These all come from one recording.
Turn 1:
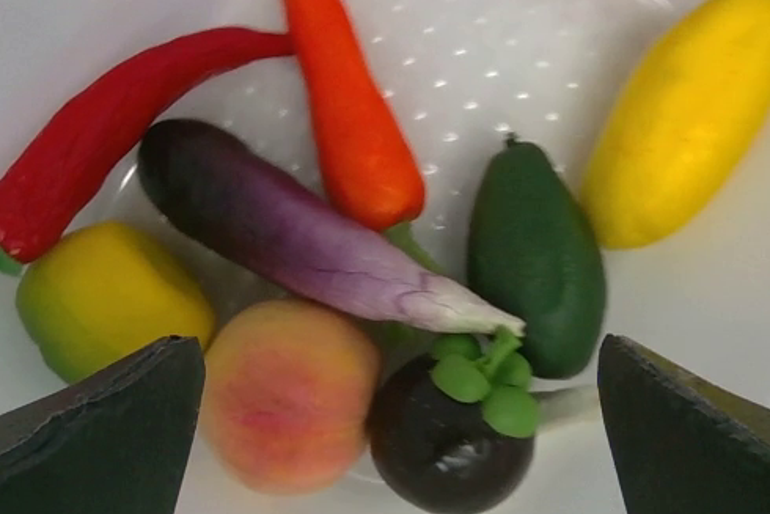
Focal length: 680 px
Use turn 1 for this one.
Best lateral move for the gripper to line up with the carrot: left.
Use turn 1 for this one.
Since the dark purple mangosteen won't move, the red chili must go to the right in the image to meet it.
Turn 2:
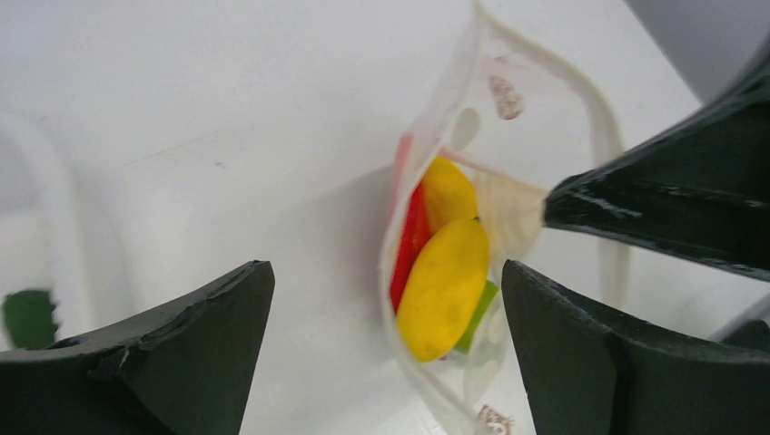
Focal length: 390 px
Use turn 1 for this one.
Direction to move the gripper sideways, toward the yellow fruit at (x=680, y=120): right.
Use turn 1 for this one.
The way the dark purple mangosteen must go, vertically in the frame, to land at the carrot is up.
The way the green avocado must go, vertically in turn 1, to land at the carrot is up.
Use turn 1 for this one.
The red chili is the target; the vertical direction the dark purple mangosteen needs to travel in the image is up.
